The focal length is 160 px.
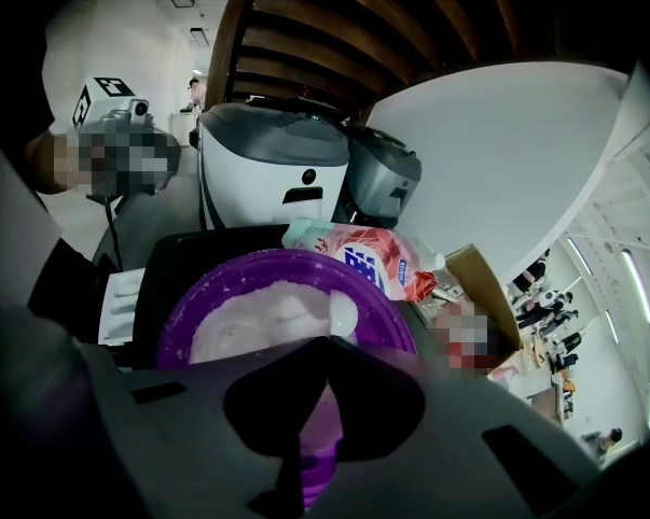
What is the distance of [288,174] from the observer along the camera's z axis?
0.438 metres

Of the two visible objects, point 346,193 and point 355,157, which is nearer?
point 355,157

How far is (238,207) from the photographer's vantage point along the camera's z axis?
1.492ft

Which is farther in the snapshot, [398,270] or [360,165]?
[360,165]

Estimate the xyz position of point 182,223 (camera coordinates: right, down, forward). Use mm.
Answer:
(-1409, -353, 1291)

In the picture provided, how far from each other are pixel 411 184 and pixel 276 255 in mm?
1079

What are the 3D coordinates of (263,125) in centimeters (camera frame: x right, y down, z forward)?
(-15.6, -33.7, 32.5)

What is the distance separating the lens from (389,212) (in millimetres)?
1020

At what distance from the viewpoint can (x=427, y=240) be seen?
1059 mm

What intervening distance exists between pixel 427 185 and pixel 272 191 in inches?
42.35

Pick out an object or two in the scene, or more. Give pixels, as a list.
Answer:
- purple powder tub (178,313)

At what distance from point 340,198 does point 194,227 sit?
4.558ft

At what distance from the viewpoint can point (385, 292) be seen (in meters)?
0.241

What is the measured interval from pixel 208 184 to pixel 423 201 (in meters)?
1.256

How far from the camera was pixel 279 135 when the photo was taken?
34.8 centimetres

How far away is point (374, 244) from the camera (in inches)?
8.96

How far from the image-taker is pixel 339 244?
0.800 feet

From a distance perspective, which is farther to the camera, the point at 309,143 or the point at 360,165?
the point at 360,165
